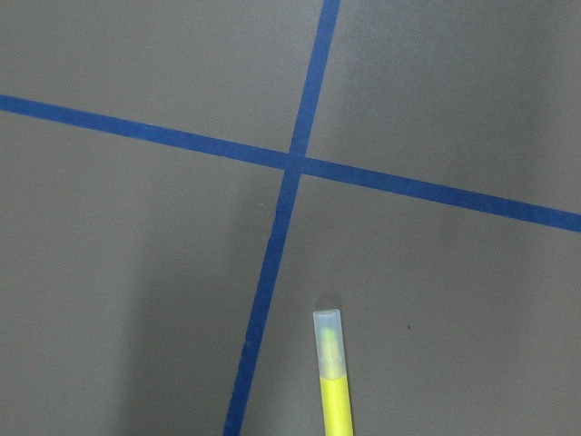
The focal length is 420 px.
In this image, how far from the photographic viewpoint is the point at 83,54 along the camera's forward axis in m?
0.262

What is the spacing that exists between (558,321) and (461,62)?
0.517ft

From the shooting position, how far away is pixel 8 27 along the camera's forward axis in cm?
26.7

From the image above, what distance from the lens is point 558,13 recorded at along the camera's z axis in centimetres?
23.8

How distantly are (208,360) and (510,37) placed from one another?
0.259m

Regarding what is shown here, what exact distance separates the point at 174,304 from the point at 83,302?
0.058 meters

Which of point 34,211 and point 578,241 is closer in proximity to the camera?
point 578,241

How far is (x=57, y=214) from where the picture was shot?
0.262 m

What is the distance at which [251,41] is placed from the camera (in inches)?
9.96

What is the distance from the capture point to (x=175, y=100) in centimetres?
25.6

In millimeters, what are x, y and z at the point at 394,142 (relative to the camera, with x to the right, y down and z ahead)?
(61, -43, 245)

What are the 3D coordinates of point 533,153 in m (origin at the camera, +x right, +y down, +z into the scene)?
(0.138, -0.036, 0.238)

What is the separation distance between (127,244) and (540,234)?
0.797 feet

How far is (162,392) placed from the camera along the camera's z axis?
0.254m

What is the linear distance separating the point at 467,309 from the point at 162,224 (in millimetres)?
186

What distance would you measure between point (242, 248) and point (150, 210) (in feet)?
0.203

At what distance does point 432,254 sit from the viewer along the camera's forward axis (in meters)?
0.242

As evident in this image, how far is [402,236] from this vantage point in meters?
0.243

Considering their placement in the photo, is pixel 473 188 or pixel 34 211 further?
pixel 34 211

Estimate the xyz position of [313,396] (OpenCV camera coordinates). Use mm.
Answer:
(14, 106, 246)

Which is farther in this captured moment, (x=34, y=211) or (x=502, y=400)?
(x=34, y=211)
